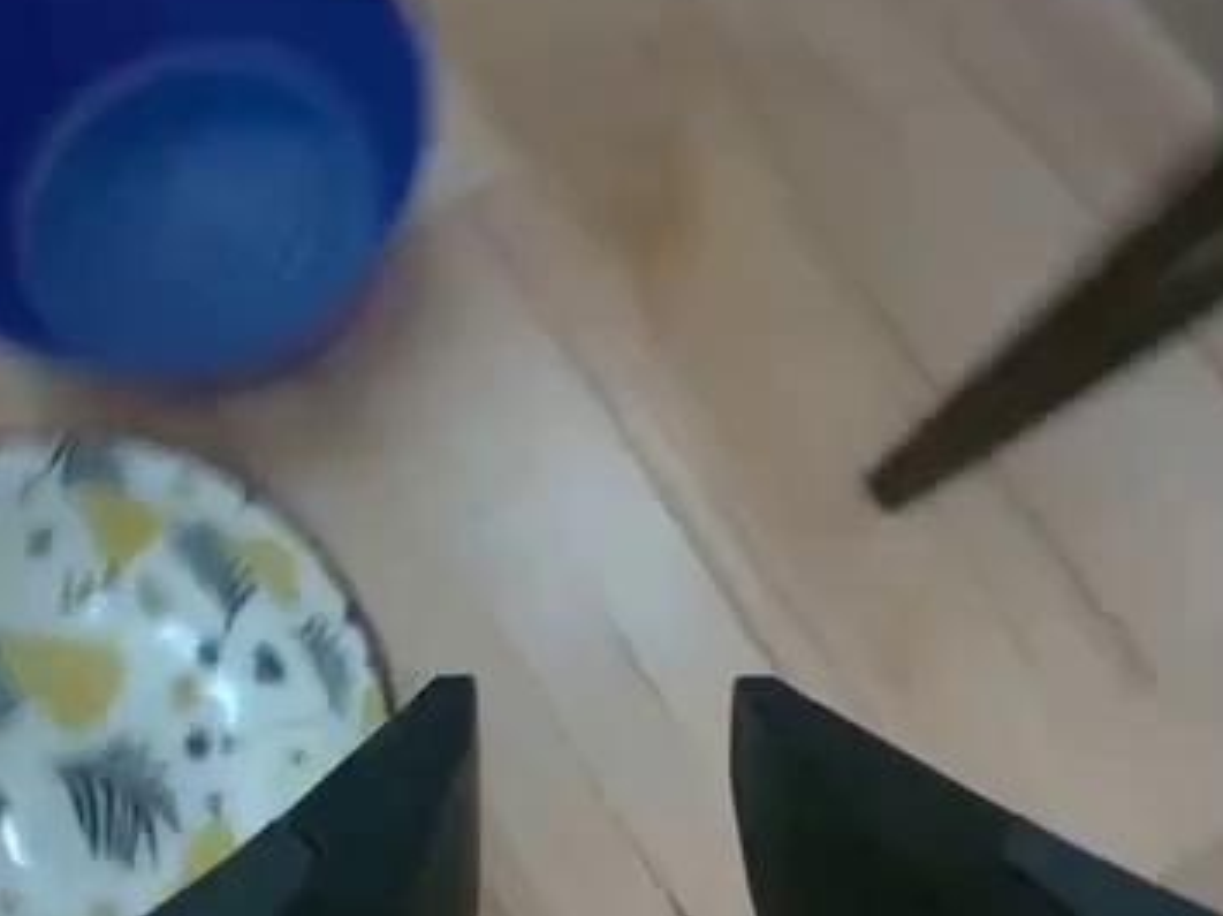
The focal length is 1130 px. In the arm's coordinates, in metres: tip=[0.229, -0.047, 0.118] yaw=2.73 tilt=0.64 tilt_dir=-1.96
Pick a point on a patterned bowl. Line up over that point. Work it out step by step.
Patterned bowl: pixel (53, 675)
Where the gripper would land: (557, 778)
Gap right in the picture ≈ -0.105 m
Gap up in the picture ≈ 0.020 m
Picture right, in the arm's axes = (cos(yaw), sin(yaw)) = (cos(2.73), sin(2.73)) = (-0.916, 0.400)
Picture up, in the arm's axes = (-sin(yaw), cos(yaw)) = (-0.400, -0.916)
Move = gap right × picture right + gap up × picture up = -0.105 × (-0.916, 0.400) + 0.020 × (-0.400, -0.916) = (0.088, -0.060) m
Target = tip + move = (0.229, -0.047) + (0.088, -0.060) = (0.317, -0.107) m
Distance to move = √(0.088² + (-0.060)²) = 0.107 m
Lined up already (within 0.02 m)? 0.107 ≥ 0.02, so no
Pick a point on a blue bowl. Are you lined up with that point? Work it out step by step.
Blue bowl: pixel (143, 101)
Where the gripper would land: (557, 778)
Gap right in the picture ≈ -0.099 m
Gap up in the picture ≈ 0.160 m
Picture right, in the arm's axes = (cos(yaw), sin(yaw)) = (cos(2.73), sin(2.73)) = (-0.916, 0.400)
Picture up, in the arm's axes = (-sin(yaw), cos(yaw)) = (-0.400, -0.916)
Move = gap right × picture right + gap up × picture up = -0.099 × (-0.916, 0.400) + 0.160 × (-0.400, -0.916) = (0.027, -0.186) m
Target = tip + move = (0.229, -0.047) + (0.027, -0.186) = (0.256, -0.233) m
Distance to move = √(0.027² + (-0.186)²) = 0.188 m
Lined up (within 0.02 m)? 0.188 ≥ 0.02, so no
